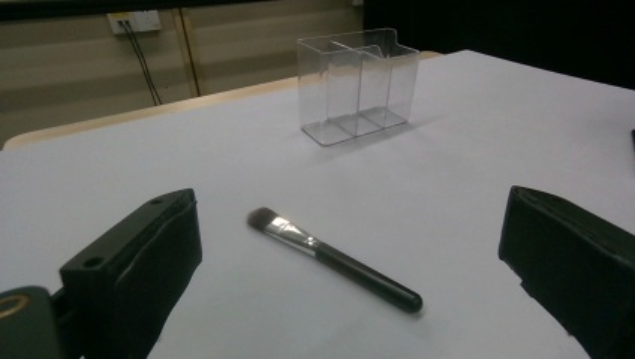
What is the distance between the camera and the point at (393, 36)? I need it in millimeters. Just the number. 379
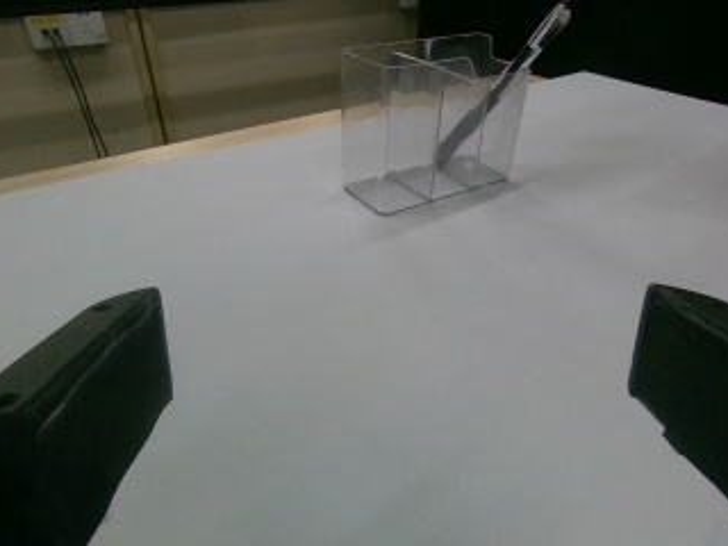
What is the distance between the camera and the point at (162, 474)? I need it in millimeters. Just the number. 183
